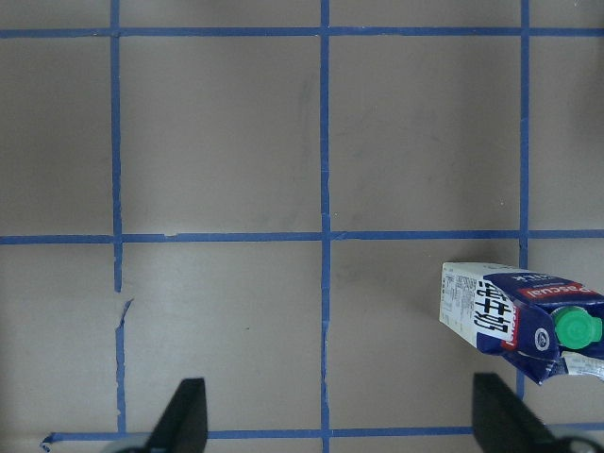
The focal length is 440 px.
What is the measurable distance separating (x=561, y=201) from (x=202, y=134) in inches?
17.03

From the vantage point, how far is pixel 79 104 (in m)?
0.507

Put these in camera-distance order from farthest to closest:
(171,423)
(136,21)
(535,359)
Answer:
(136,21) > (535,359) > (171,423)

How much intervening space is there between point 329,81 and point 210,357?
0.354m

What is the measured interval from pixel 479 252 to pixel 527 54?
9.45 inches

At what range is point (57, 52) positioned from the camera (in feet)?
1.653

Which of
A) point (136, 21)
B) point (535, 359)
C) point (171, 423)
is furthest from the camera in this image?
point (136, 21)

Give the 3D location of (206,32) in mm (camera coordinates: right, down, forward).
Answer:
(-113, -224, 506)

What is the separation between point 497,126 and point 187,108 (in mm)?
365

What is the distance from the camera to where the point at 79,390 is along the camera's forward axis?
521 mm

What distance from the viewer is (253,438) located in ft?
1.731

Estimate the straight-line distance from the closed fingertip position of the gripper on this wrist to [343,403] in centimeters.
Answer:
40.1

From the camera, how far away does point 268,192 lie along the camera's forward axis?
20.30 inches

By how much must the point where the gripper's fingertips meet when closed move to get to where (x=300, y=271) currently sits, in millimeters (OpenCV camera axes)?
(-16, -5, 360)

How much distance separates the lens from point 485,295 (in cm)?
41.2

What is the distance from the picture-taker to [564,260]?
52.7 cm

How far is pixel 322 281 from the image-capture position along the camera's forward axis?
522mm

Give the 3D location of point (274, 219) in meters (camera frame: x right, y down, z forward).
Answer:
(-0.035, -0.008, 0.517)

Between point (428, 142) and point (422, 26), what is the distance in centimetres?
13.5

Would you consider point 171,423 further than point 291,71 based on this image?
No

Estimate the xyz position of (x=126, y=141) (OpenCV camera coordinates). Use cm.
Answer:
(-20.6, -9.9, 51.0)

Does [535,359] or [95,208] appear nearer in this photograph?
[535,359]

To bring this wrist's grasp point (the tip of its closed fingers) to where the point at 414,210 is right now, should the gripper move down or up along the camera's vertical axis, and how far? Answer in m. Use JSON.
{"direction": "up", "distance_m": 0.076}

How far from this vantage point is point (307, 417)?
1.732 feet

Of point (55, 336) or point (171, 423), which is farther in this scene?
point (55, 336)

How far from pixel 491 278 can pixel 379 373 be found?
0.194 metres

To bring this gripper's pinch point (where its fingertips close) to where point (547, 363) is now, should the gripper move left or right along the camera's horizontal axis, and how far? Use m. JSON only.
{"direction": "right", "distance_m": 0.173}
